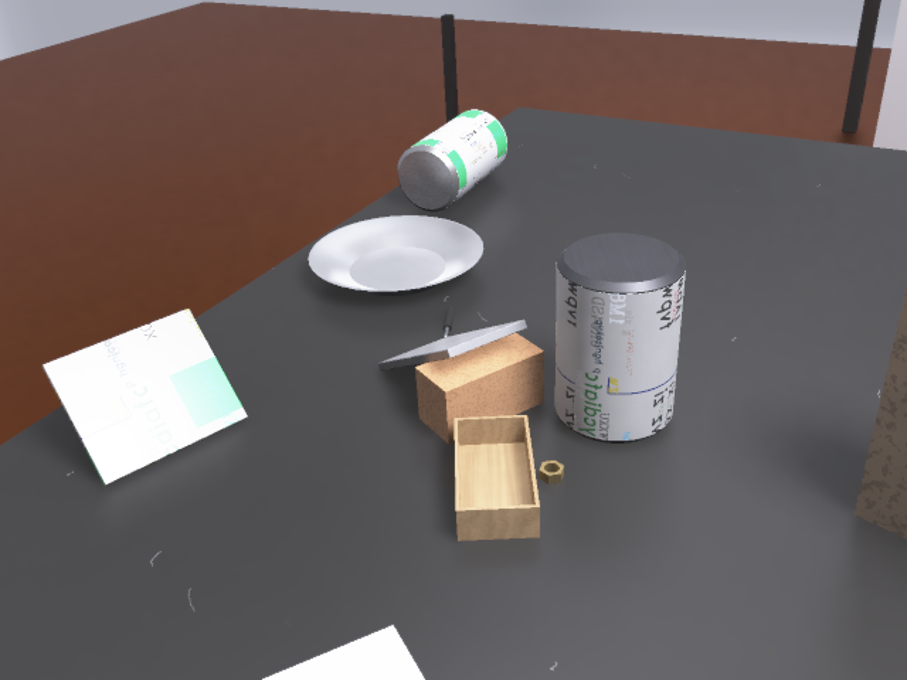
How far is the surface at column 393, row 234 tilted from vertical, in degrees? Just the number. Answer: 61
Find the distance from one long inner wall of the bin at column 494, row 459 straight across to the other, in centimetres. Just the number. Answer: 4.0
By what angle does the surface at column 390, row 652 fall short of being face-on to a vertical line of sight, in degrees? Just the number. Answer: 0
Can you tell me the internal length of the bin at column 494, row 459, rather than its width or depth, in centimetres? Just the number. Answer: 7.9
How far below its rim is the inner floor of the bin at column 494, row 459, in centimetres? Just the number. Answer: 1.9
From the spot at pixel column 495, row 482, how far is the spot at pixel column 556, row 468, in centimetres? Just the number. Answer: 3.7
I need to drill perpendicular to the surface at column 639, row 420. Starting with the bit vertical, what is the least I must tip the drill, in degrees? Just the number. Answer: 90
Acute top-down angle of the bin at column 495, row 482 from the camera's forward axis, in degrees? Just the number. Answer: 1
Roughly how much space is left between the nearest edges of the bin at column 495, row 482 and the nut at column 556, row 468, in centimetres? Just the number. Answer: 0.4
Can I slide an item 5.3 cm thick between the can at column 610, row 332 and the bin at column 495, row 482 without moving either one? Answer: Nope.
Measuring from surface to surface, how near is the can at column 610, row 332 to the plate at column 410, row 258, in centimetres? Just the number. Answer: 15.1
